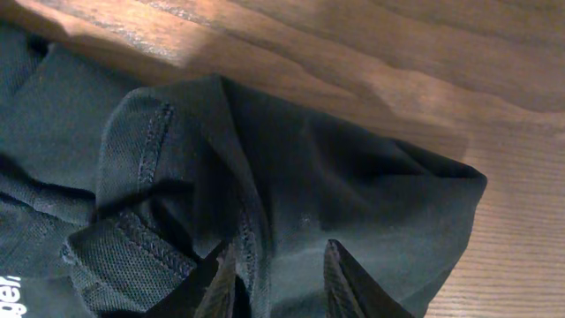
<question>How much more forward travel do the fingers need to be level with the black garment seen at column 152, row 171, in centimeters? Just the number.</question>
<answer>2.9</answer>
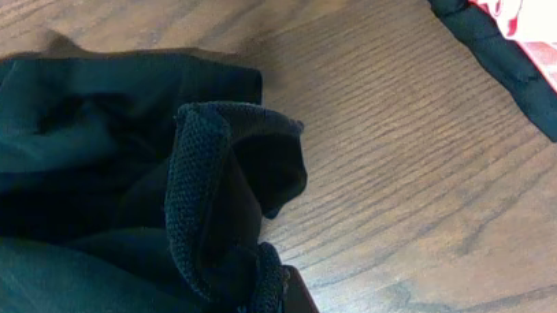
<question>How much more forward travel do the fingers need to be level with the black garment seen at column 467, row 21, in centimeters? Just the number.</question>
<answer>20.3</answer>
